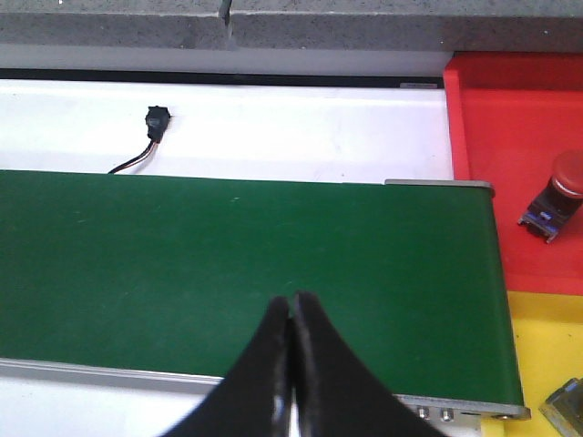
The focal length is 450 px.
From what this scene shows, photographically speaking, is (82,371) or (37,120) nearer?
(82,371)

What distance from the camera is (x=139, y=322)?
295 millimetres

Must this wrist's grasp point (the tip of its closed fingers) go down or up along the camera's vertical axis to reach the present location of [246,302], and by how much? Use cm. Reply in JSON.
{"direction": "down", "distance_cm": 3.1}

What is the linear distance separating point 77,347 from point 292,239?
0.511 ft

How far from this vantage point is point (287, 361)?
85mm

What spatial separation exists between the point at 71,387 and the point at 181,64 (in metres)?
0.34

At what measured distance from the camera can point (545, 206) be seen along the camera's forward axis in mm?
345

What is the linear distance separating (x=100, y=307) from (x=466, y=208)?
26.0 cm

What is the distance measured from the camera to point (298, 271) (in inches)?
12.00

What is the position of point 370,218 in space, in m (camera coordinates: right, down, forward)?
(0.059, 0.007, 0.321)

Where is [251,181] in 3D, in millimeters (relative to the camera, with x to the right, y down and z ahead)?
(-28, -21, 345)

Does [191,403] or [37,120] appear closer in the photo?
[191,403]

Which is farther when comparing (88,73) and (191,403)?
(88,73)

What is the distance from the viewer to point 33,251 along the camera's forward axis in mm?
330

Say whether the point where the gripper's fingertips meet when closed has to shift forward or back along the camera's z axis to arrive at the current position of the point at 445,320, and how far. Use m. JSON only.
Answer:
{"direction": "forward", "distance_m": 0.163}

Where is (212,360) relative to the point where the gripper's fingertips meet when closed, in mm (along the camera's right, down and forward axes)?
(-50, 62, 163)

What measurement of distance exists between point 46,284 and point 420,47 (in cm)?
37.4

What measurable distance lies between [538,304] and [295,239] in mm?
182

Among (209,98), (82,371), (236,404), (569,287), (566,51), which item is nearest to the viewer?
(236,404)

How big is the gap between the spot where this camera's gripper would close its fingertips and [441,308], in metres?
0.19

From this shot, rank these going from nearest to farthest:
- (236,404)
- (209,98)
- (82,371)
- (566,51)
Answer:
(236,404) < (82,371) < (566,51) < (209,98)

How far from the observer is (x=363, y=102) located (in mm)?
474

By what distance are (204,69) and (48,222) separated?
0.810 feet

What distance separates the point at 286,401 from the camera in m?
0.07

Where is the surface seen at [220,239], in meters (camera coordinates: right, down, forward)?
(-0.049, 0.023, 0.322)

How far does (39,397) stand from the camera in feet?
1.11

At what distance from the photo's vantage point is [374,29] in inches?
16.28
